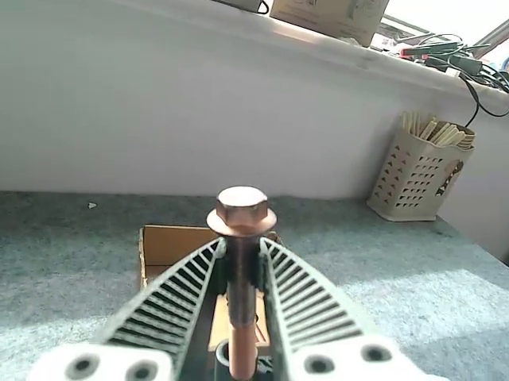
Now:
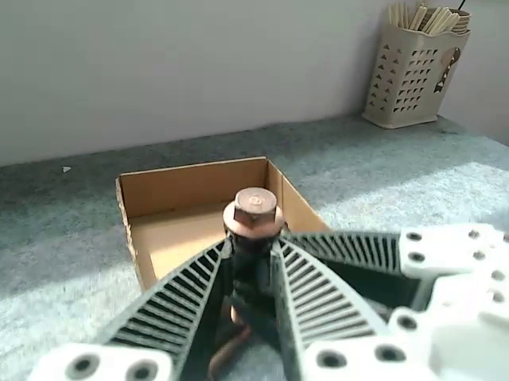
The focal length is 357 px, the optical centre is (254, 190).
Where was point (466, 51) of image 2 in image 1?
[469, 165]
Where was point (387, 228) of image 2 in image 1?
[376, 322]
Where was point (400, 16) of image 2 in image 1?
[413, 124]
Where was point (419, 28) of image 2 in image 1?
[428, 138]
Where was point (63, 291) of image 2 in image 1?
[70, 330]
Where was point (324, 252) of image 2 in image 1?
hidden
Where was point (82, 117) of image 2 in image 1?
[117, 162]
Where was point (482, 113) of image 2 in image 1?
[478, 218]
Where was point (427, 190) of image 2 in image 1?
[417, 289]
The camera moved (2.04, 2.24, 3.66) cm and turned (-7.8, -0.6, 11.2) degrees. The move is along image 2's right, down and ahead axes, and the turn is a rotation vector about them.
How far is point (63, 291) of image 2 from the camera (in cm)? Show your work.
Same point in image 1: (70, 330)
Lens distortion: small
Corrected for the turn = (70, 330) rotated by (7.8, 0.6, -11.2) degrees = (108, 307)
Disparity in x = 108 − 63 = 45 px
Pixels from centre = 108 − 254 = -146 px
Depth = (focal length × move right − pixels from centre × move ahead) ÷ disparity = (357 × 2.04 − (-146) × 3.66) ÷ 45 = (728.28 − (-534.36)) ÷ 45 = 1262.64 ÷ 45 = 28.1 cm
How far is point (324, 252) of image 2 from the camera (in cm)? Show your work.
Same point in image 1: hidden, so can't triangulate
Estimated depth ≈ 14.6 cm
